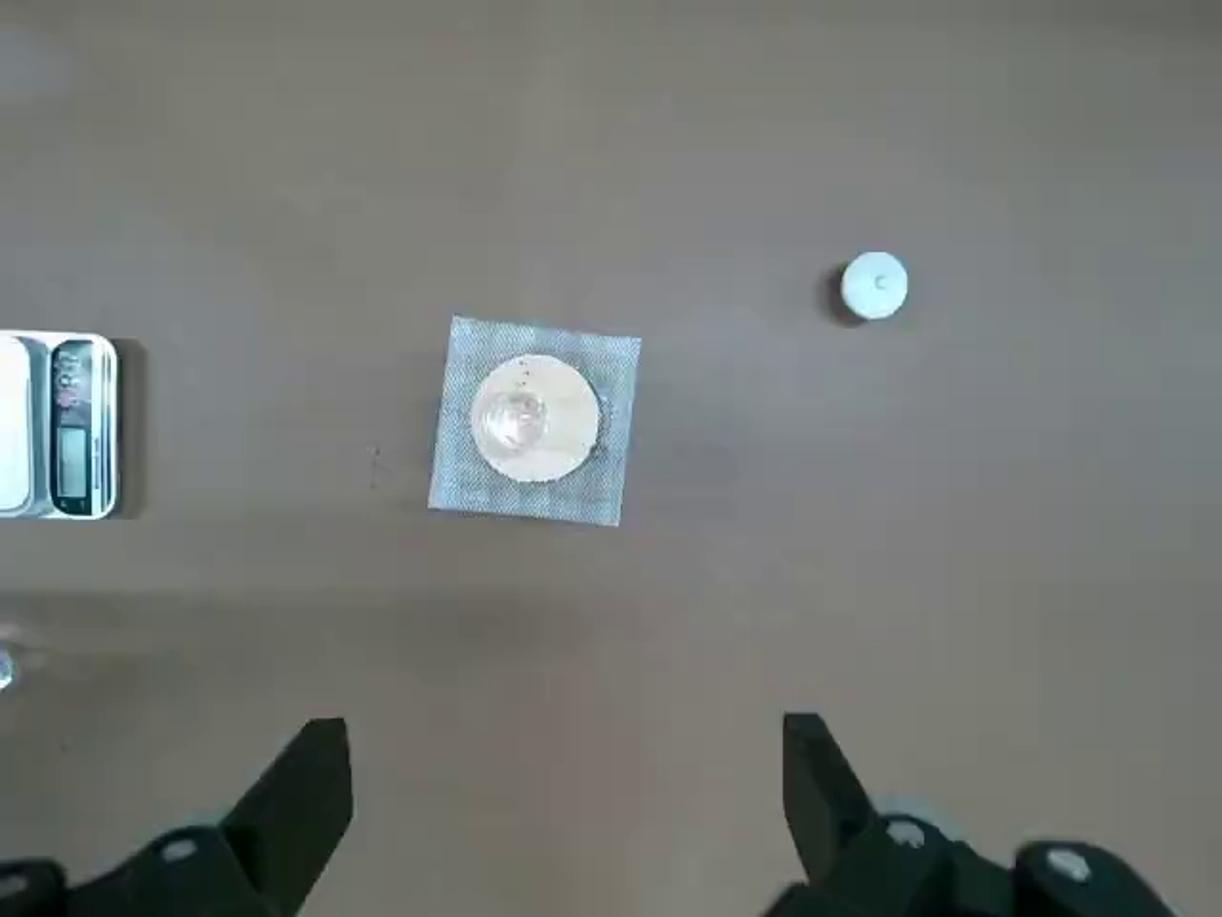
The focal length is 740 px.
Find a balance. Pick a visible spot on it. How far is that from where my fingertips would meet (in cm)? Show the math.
Where the fingertips would meet: at (573, 720), depth ≈ 15.6 cm
Balance: at (58, 377), depth ≈ 57.6 cm
Forward = object depth - fingertip depth = 57.6 - 15.6 = 42.0 cm
Right of the fingertips ≈ -42.8 cm
Down from the fingertips ≈ -12.1 cm
Straight-line distance = √(forward² + right² + down²) = √(42.0² + (-42.8)² + (-12.1)²) = 61.2 cm
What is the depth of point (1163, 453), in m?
0.612
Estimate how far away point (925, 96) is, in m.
0.596
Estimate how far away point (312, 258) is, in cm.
60.0
